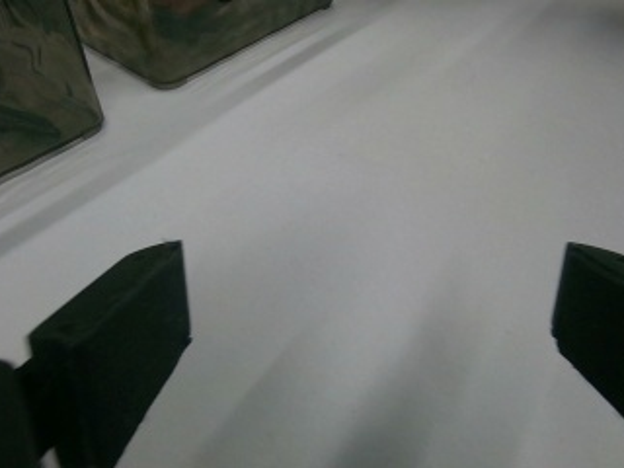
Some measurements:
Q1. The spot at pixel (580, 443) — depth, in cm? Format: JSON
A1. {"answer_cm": 12.4}

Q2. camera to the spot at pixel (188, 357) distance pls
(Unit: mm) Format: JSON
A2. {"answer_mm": 132}

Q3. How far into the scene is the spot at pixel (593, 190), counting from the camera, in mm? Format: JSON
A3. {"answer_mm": 198}

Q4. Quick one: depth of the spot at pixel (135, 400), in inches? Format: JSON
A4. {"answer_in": 2.9}

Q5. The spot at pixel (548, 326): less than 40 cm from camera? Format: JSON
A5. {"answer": true}

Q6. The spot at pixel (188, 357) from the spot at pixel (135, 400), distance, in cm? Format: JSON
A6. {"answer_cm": 6.0}

